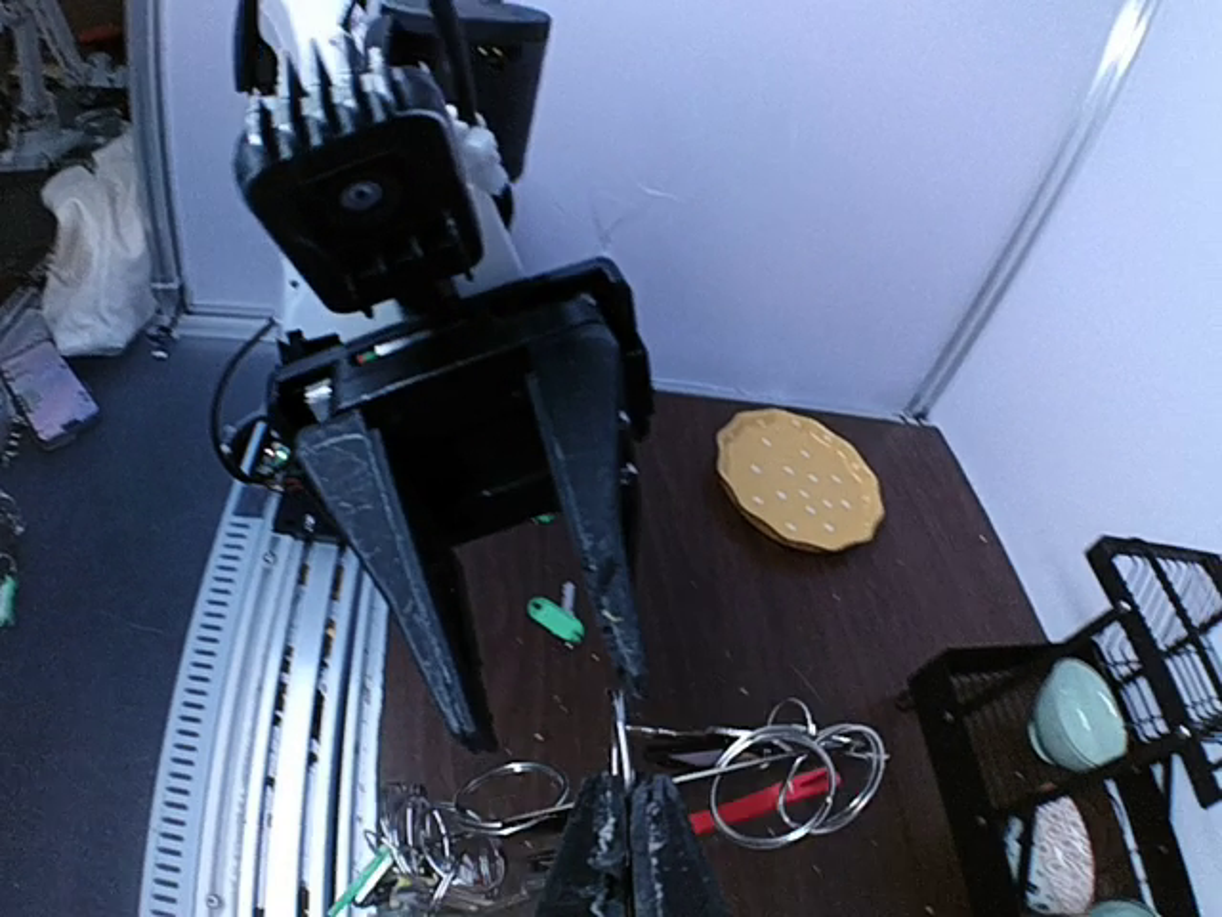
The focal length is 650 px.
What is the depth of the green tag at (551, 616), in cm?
51.8
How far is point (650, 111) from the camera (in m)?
0.583
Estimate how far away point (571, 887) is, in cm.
6.2
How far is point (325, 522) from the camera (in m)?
0.505
